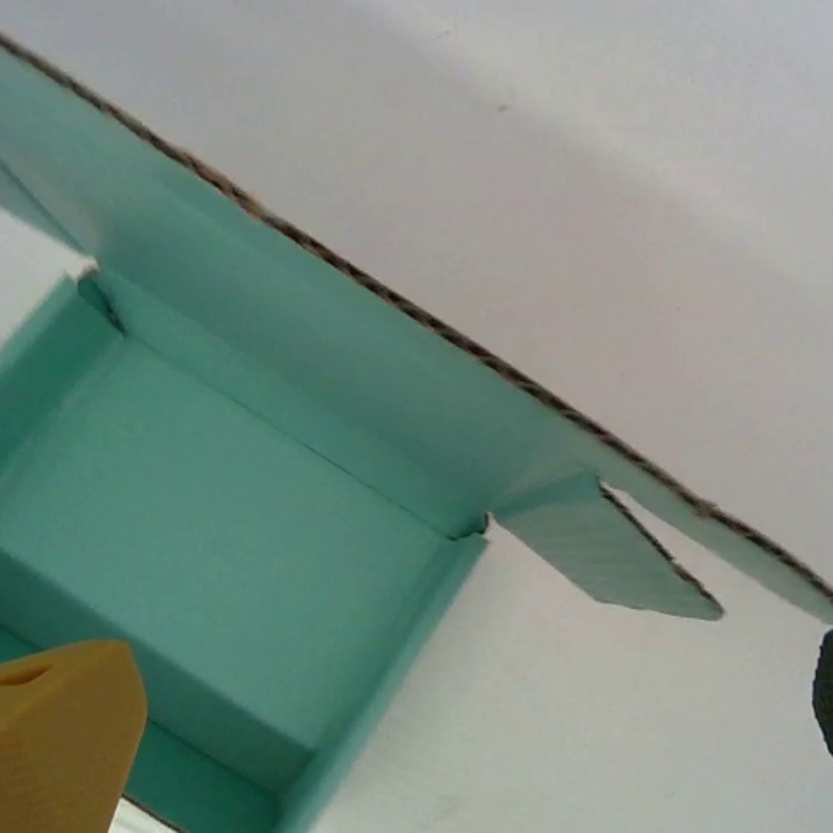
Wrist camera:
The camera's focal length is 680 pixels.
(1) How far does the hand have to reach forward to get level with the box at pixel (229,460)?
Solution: ~130 mm
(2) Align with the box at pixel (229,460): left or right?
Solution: left
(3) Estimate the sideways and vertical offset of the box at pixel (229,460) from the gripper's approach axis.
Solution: 88 mm left / 41 mm down
